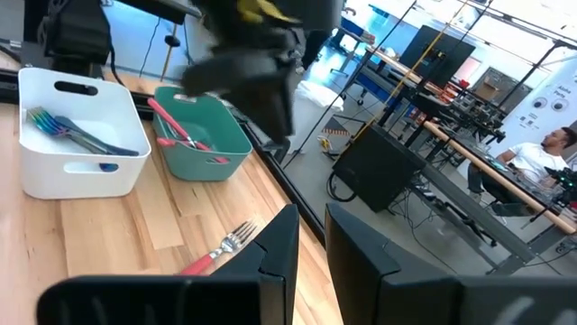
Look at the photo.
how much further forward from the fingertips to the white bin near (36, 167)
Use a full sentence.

Counting only the direction the gripper points, the white bin near (36, 167) is ahead of the jaw tips by 20.4 cm.

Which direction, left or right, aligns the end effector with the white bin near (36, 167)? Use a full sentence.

Relative to my fingers, the white bin near (36, 167) is on my left.

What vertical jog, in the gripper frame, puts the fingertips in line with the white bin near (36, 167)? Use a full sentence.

In the gripper frame, the vertical correction needed to align with the white bin near (36, 167) is 6.1 cm down.

